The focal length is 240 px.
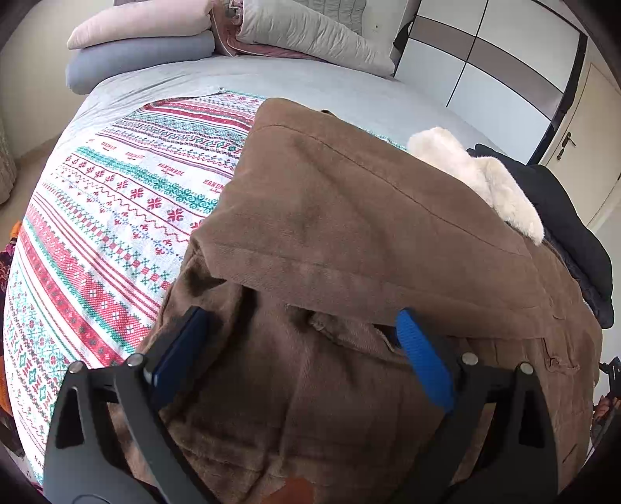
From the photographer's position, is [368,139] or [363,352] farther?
[368,139]

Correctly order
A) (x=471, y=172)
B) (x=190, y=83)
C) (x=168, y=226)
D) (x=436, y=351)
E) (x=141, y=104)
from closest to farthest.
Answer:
(x=436, y=351) → (x=168, y=226) → (x=471, y=172) → (x=141, y=104) → (x=190, y=83)

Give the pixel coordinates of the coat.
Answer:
[349, 240]

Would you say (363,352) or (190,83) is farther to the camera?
(190,83)

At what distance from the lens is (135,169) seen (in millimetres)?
201

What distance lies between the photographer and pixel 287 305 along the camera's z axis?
119 millimetres

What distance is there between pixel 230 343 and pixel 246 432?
0.045m

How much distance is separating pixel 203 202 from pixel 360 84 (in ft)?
2.702

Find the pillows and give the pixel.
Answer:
(163,42)

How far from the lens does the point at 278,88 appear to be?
1.520 feet

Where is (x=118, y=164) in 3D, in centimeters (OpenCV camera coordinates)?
(-21.0, -9.1, 20.4)

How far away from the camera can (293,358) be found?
0.342 ft

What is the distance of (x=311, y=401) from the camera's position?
9.2 cm

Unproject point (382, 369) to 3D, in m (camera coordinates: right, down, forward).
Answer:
(0.042, 0.065, 0.106)

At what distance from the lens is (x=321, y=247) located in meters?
0.128

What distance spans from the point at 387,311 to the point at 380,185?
0.097m

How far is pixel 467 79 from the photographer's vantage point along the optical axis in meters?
1.267

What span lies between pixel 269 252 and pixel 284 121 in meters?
0.126

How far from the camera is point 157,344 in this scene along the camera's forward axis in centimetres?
7.2

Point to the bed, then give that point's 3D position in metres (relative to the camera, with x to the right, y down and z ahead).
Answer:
(186, 77), at (-0.304, -0.440, 0.463)
